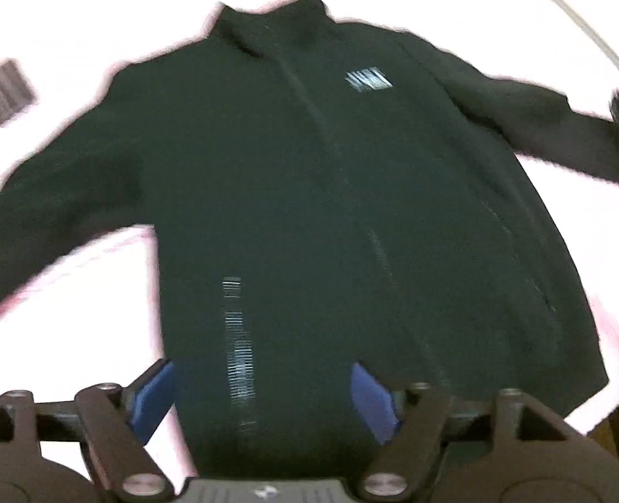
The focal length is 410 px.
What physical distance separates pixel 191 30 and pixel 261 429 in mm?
499

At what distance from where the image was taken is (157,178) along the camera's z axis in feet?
1.221

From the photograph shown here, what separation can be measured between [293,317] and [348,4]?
512 mm

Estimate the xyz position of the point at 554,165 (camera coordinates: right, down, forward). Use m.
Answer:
(0.334, -0.119, 0.480)

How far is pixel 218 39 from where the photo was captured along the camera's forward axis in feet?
1.553

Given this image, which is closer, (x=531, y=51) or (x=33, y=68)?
(x=33, y=68)

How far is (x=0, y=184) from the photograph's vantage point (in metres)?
0.351

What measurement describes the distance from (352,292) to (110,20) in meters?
0.529

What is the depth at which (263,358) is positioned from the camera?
310 millimetres

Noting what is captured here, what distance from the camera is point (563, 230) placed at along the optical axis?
433mm

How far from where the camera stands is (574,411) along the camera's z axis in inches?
13.07

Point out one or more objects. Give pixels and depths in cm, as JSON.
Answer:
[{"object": "black zip-up jacket", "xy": [328, 203], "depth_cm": 37.2}, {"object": "small dark rectangle", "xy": [6, 91], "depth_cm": 41.8}]

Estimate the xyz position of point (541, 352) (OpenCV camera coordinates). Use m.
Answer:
(0.219, 0.090, 0.332)

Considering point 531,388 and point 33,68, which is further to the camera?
point 33,68

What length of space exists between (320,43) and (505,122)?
0.819ft

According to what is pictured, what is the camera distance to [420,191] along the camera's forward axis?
0.389m

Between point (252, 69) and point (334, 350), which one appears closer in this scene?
point (334, 350)

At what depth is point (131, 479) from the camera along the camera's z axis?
59mm
